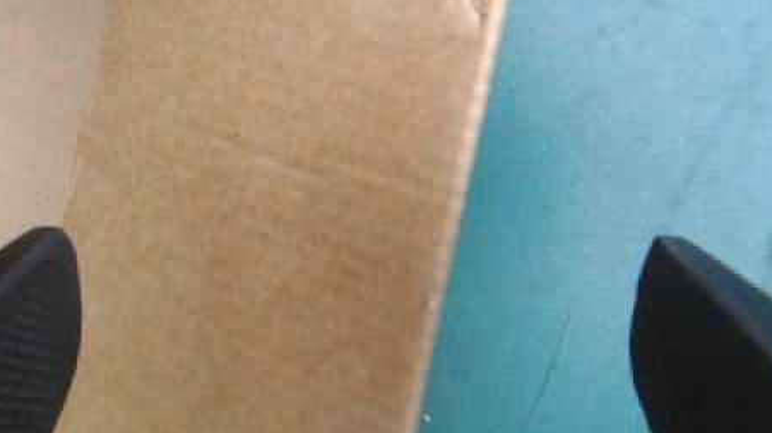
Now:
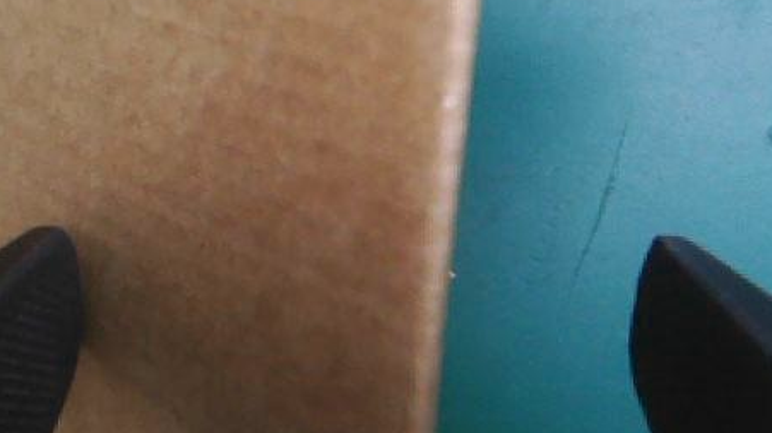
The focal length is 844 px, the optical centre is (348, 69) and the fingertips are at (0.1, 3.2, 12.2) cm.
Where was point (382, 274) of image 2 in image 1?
[384, 400]
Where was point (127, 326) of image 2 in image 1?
[200, 423]
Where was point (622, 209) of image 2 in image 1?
[562, 381]
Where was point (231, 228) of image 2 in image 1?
[288, 363]
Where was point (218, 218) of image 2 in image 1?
[279, 355]
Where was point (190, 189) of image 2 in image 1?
[262, 335]
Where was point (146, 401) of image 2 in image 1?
out of view
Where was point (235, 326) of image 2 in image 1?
[282, 424]
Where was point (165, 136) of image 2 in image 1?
[249, 300]
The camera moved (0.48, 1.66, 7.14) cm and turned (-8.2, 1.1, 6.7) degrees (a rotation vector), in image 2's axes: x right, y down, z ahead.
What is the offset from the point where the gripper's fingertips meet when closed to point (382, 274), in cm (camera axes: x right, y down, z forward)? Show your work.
Match in image 1: (384, 400)
Lens distortion: small, but the point shifts too little to triangulate reliably
Depth by eye ≈ 8.8 cm
Right of the camera = (x − centre x) × depth / focal length = (382 − 348) × 8.8 / 844 = 0.4 cm
Down from the camera = (y − centre y) × depth / focal length = (274 − 69) × 8.8 / 844 = 2.1 cm
From the fingertips = (right, down, depth) − fingertips = (0.4, 2.1, 8.8) − (0.1, 3.2, 12.2) = (0.3, -1.1, -3.4) cm
Is that point where the fingertips would close? no
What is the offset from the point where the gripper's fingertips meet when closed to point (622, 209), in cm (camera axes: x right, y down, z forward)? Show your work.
Match in image 1: (562, 381)
Lens distortion: small
Without the rotation = (562, 381) rotated by (8.2, -1.1, -6.7) degrees = (563, 224)
Shift in x = 563 − 622 = -59 px
Pixels from centre = 563 − 348 = 215 px
Depth = (focal length × move right − pixels from centre × move ahead) / shift = (844 × 0.48 − 215 × 7.14) / (-59) = (405.12 − 1535.1) / (-59) = -1129.98 / (-59) = 19.2 cm
Right of the camera = (x − centre x) × depth / focal length = (622 − 348) × 19.2 / 844 = 6.2 cm
Down from the camera = (y − centre y) × depth / focal length = (209 − 69) × 19.2 / 844 = 3.2 cm
From the fingertips = (right, down, depth) − fingertips = (6.2, 3.2, 19.2) − (0.1, 3.2, 12.2) = (6.1, 0.0, 7.0) cm
Is that point where the fingertips would close? no
